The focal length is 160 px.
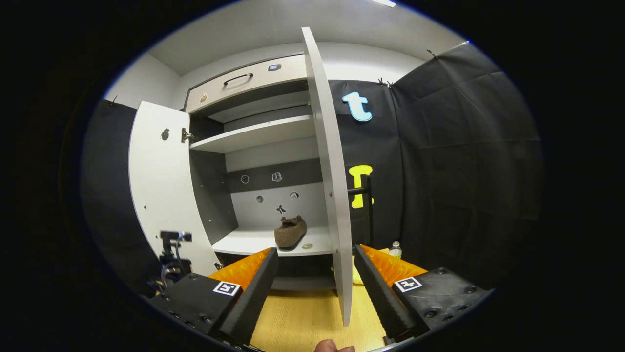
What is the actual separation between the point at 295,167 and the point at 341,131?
1.632ft

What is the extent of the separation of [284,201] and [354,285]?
56.9cm

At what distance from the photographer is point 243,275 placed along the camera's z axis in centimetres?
8.5

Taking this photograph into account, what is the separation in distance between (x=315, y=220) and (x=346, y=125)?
2.376 ft

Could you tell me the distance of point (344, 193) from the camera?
0.543ft

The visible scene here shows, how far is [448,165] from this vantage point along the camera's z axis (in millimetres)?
644

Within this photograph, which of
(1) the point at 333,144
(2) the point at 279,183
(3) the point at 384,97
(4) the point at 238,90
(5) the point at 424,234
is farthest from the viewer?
(3) the point at 384,97

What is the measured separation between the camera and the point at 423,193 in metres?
0.86

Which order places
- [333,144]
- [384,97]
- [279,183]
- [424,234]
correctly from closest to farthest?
[333,144] → [279,183] → [424,234] → [384,97]

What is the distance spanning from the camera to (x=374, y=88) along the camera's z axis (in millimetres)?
1019

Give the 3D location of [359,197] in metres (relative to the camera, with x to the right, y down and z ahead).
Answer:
(0.306, 0.133, 1.020)

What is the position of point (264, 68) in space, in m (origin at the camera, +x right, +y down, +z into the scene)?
(-0.164, -0.421, 0.379)

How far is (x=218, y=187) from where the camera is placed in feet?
2.04

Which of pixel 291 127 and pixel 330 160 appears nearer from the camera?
pixel 330 160

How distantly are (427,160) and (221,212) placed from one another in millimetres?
1197

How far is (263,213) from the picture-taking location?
2.390 feet

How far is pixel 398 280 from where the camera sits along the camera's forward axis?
0.07 m

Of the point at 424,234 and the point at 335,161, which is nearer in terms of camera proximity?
the point at 335,161

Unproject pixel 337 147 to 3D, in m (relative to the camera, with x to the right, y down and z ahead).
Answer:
(0.024, -0.039, 0.161)

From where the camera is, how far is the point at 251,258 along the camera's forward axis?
11.4cm

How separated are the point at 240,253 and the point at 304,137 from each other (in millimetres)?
608

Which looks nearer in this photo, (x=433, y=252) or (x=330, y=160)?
(x=330, y=160)

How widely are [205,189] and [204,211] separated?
10.3cm
